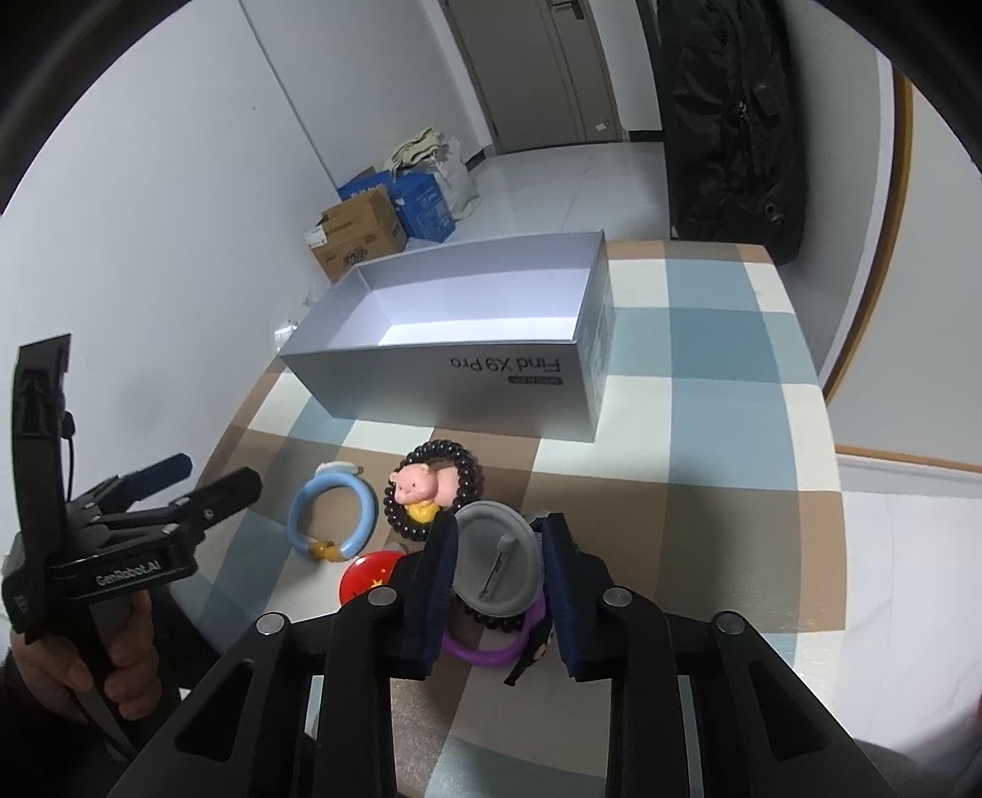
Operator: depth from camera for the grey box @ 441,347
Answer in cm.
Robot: 15.2 cm
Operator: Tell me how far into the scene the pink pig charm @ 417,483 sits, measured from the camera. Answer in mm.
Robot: 166 mm
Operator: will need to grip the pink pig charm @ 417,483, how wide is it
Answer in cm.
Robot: 1.8 cm
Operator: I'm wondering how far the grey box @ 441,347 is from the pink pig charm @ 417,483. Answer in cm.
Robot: 6.1 cm
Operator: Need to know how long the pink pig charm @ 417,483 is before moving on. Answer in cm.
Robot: 3.0 cm
